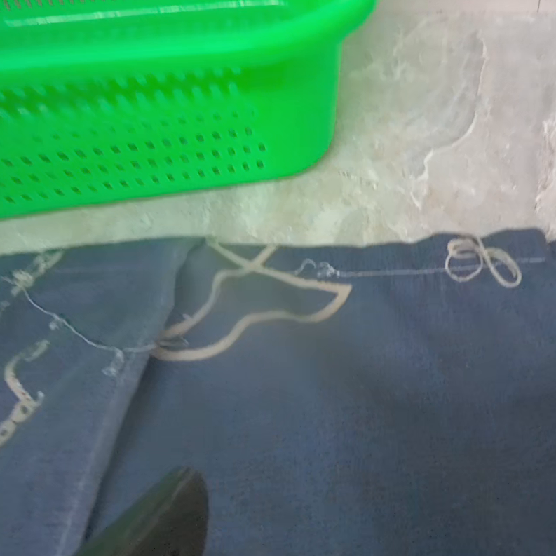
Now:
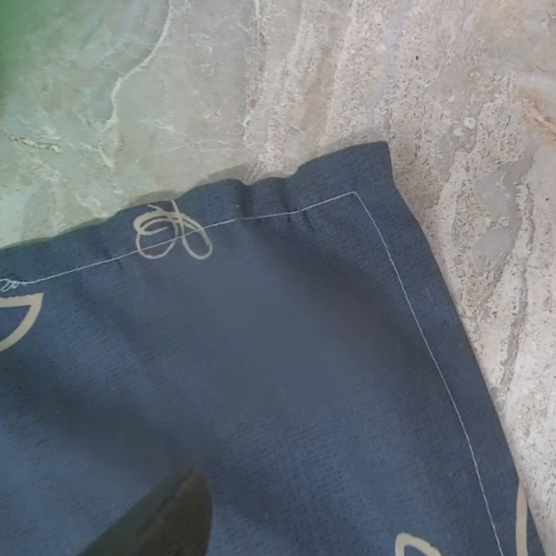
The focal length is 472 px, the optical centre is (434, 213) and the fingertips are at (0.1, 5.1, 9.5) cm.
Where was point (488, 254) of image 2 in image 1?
out of view
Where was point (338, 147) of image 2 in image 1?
out of view
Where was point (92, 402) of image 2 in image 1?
[387, 393]
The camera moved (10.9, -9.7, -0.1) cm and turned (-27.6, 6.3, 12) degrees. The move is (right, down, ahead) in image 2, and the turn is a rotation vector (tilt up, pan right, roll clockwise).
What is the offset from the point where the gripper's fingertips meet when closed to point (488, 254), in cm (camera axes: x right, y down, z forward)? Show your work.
In image 1: out of view, so can't triangulate
Depth ≈ 22.1 cm
Right of the camera = (x - centre x) × depth / focal length = (488 - 434) × 22.1 / 472 = 2.5 cm
Down from the camera = (y - centre y) × depth / focal length = (254 - 213) × 22.1 / 472 = 1.9 cm
From the fingertips = (right, down, depth) - fingertips = (2.5, 1.9, 22.1) - (0.1, 5.1, 9.5) = (2.4, -3.2, 12.6) cm
Is that point where the fingertips would close? no
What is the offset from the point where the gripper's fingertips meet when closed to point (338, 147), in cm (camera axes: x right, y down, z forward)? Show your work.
In image 1: out of view, so can't triangulate
Depth ≈ 23.3 cm
Right of the camera ≈ -4.8 cm
Down from the camera ≈ -3.0 cm
From the fingertips = (right, down, depth) - fingertips = (-4.8, -3.0, 23.3) - (0.1, 5.1, 9.5) = (-4.9, -8.1, 13.8) cm
Is that point where the fingertips would close? no
